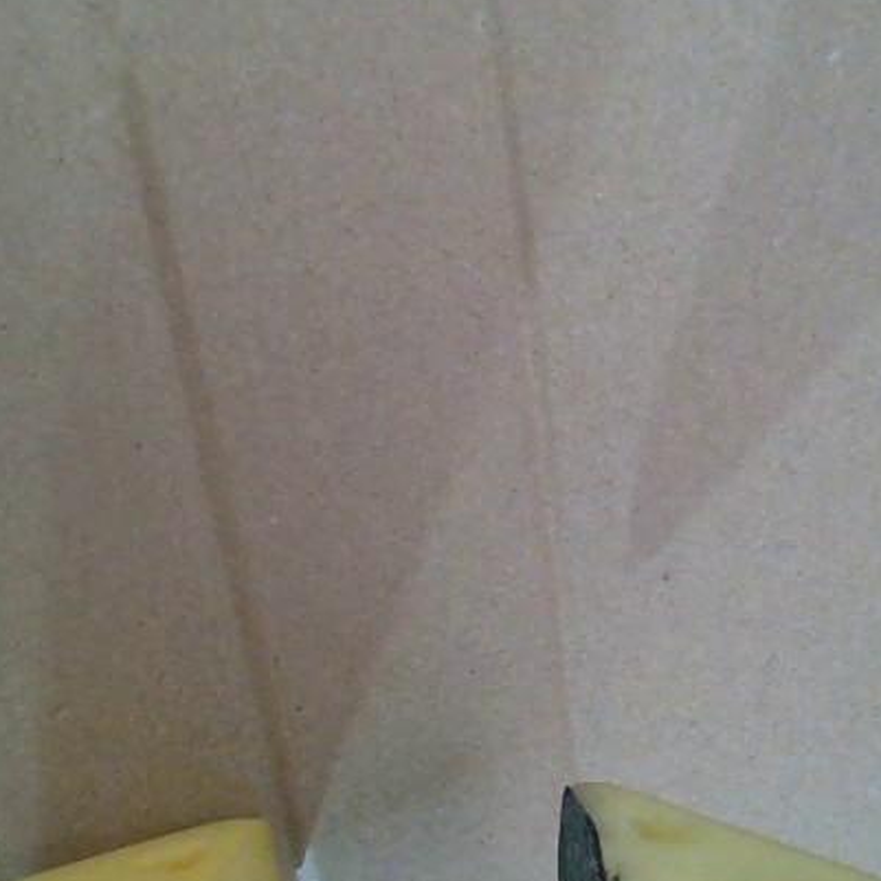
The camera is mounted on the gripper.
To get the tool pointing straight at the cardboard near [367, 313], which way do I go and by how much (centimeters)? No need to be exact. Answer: left 0 and up 5
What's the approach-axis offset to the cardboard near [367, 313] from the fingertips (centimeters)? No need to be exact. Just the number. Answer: 2
